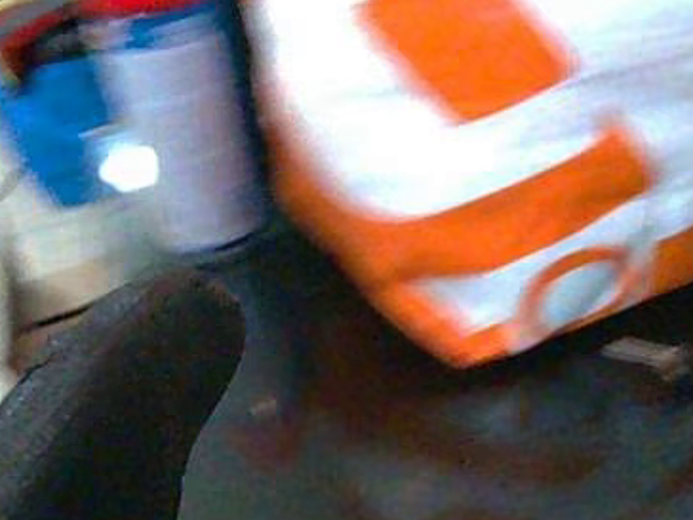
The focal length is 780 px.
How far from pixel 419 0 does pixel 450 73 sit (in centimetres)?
2.8

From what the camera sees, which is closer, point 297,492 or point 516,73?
point 516,73

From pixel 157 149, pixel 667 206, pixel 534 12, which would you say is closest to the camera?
pixel 534 12

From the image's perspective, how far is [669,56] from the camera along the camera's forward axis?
282mm

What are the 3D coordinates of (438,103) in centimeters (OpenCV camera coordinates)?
(3.5, -5.9, 28.8)

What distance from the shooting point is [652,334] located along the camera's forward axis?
0.364 m

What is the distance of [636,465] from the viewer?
311 millimetres

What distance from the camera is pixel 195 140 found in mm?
410

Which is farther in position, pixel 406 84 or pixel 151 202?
pixel 151 202

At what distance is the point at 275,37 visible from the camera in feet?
1.041

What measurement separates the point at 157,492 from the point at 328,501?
0.837ft

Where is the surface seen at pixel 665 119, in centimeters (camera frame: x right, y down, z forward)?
(12.7, -5.6, 29.7)

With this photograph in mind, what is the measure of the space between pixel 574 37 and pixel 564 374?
0.158 metres

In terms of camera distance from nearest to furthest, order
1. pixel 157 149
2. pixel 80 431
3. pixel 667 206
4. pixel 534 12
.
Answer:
pixel 80 431, pixel 534 12, pixel 667 206, pixel 157 149

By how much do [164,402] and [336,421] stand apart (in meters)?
0.279

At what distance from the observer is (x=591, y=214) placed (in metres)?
0.314

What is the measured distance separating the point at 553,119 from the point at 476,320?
98 millimetres

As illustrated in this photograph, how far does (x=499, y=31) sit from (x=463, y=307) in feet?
0.401

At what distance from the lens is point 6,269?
36.90 inches

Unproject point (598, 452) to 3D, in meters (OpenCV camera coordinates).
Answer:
(0.108, 0.082, 0.319)

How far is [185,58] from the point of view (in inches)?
15.06

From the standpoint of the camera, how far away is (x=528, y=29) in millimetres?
272

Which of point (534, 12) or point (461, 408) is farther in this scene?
point (461, 408)
